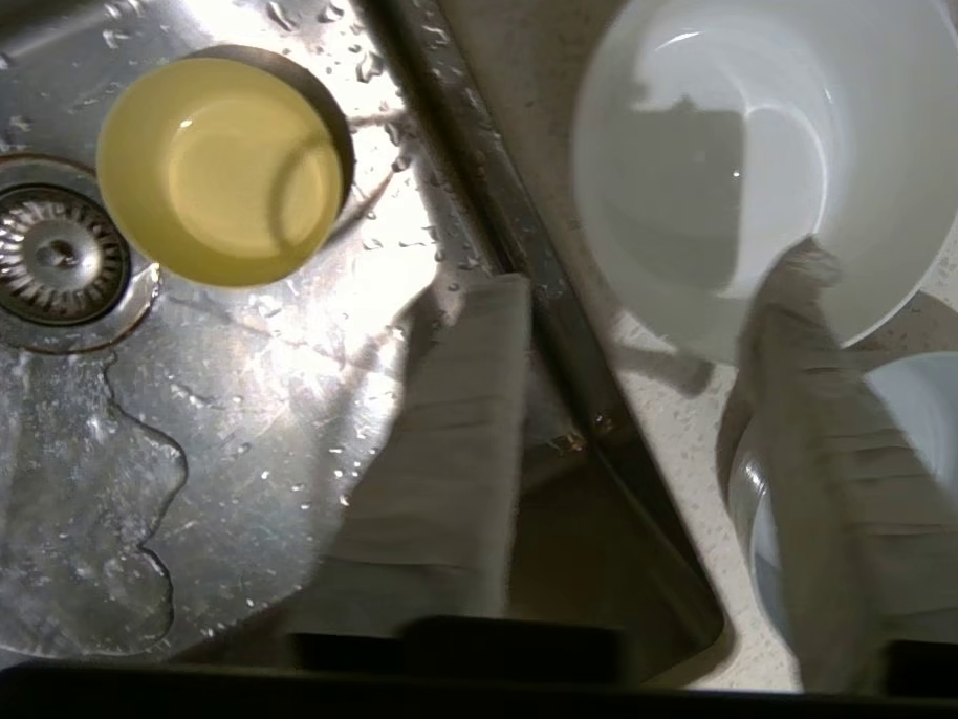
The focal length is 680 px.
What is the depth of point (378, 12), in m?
0.391
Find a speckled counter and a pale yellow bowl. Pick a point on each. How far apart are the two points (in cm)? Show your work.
Speckled counter: at (671, 405), depth ≈ 26.0 cm
Pale yellow bowl: at (220, 168), depth ≈ 39.5 cm
Offset in the image plane ≈ 27.5 cm
Depth offset = 39.5 - 26.0 = 13.5 cm
Distance = sqrt(offset in the image plane^2 + depth offset^2) = sqrt(27.5^2 + 13.5^2) = 30.6 cm
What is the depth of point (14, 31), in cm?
36.6
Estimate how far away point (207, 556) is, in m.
0.458
